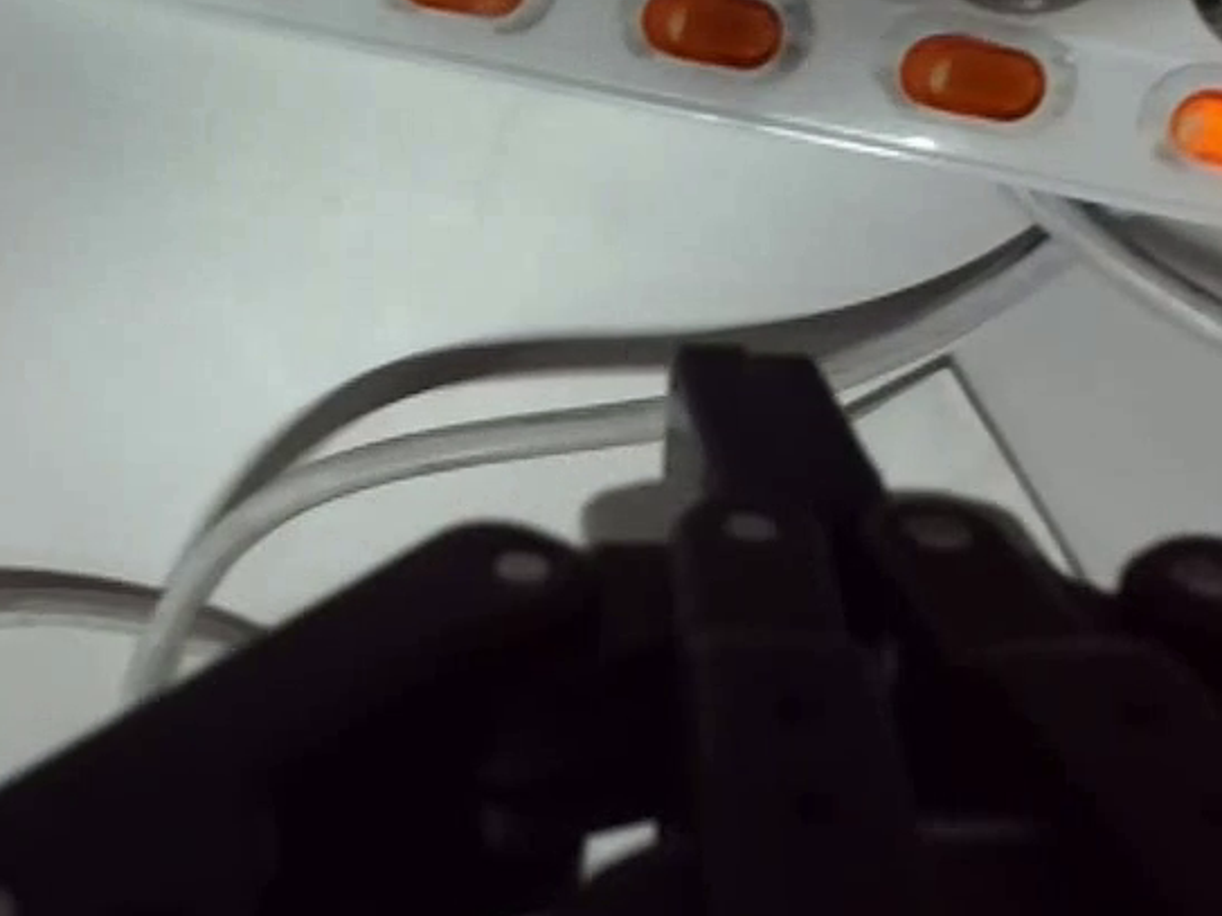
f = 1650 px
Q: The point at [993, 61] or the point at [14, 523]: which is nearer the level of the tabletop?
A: point at [14, 523]
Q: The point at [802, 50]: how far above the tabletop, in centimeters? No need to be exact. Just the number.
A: 4
